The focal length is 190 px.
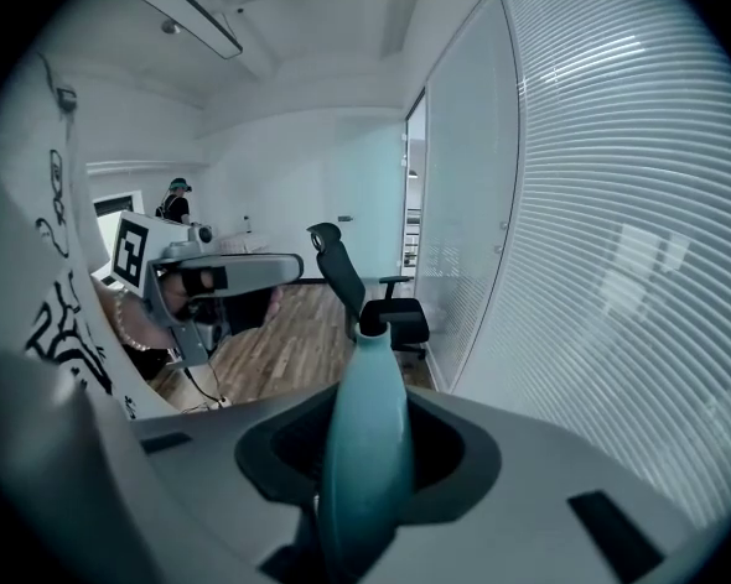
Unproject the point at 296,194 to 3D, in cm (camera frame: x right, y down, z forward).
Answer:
(-98.1, -137.6, 239.2)

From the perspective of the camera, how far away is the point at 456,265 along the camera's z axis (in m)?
1.05

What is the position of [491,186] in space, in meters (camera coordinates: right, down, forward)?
(0.554, -0.477, 0.660)

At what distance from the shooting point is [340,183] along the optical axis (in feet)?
7.65

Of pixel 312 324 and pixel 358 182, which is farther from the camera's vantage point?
pixel 358 182

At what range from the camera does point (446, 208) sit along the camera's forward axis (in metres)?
1.13

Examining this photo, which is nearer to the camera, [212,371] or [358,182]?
[212,371]

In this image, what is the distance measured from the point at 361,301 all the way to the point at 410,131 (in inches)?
95.45

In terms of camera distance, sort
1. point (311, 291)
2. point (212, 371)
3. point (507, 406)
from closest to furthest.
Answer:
point (507, 406) < point (212, 371) < point (311, 291)

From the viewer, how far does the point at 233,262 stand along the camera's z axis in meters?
0.13

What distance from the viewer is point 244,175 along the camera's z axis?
2215mm

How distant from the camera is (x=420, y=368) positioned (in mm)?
1485

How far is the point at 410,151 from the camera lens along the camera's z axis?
214.8 centimetres

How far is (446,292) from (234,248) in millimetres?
2525

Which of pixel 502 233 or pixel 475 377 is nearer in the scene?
pixel 502 233

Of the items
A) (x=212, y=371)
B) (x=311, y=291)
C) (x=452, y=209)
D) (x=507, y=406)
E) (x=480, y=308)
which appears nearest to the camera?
(x=507, y=406)

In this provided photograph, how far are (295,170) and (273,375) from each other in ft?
8.32

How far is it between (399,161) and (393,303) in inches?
78.22

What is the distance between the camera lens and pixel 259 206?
2436mm

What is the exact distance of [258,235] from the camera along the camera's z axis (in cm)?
256.0

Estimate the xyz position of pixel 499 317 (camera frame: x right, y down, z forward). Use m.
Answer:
(0.565, 0.106, 0.669)

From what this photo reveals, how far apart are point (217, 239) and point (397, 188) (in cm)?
258.6

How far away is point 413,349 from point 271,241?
2539mm
